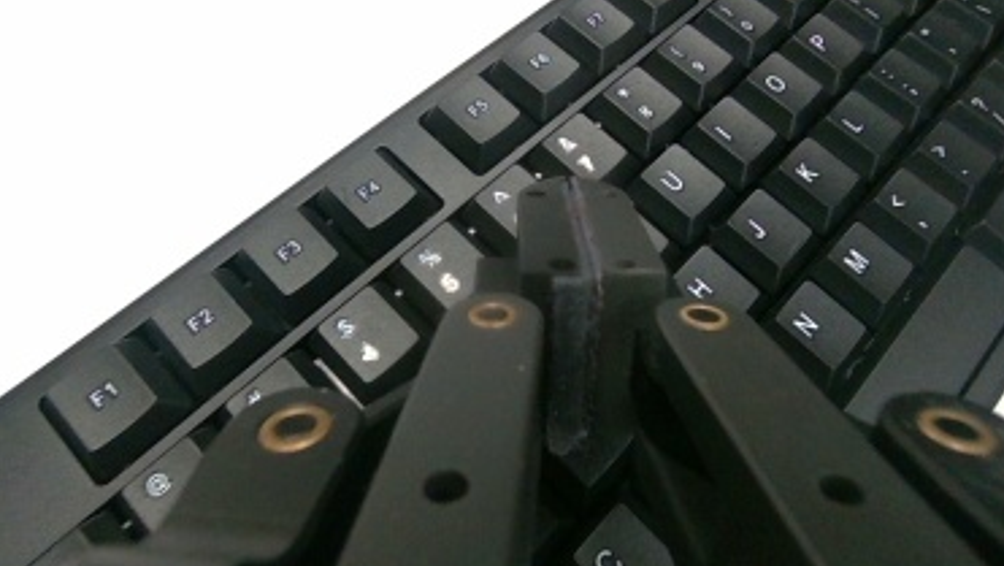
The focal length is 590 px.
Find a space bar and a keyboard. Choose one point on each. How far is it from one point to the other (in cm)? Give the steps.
Space bar: at (932, 358), depth ≈ 10.9 cm
Keyboard: at (834, 112), depth ≈ 12.9 cm
Difference in the image plane ≈ 5.3 cm
Depth difference = 12.9 - 10.9 = 2.0 cm
Distance = sqrt(difference in the image plane^2 + depth difference^2) = sqrt(5.3^2 + 2.0^2) = 5.7 cm
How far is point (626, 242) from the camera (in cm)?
8.6
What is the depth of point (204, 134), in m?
0.14
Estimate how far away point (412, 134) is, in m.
0.12
